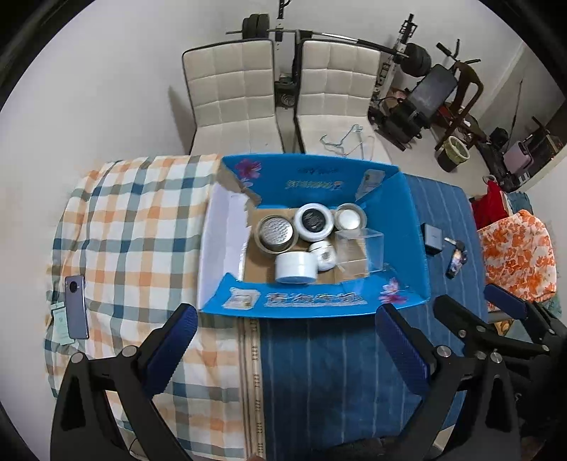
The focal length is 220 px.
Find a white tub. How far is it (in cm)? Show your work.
Position in the image: (296, 267)
Edge pixels: (274, 267), (317, 267)
Span in the image = 317 - 274 = 43 px
Physical span ≈ 6.9 cm
Distance = focal length * physical span / span in the image = 220 * 6.9 / 43 = 35.3 cm
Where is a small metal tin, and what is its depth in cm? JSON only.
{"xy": [349, 217], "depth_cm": 40.5}
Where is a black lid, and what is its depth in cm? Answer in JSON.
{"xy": [315, 221], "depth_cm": 39.9}
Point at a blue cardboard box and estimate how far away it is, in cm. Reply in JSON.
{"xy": [312, 304], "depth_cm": 30.0}
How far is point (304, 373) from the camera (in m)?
0.329
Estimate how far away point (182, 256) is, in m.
0.391
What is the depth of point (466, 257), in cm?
41.6
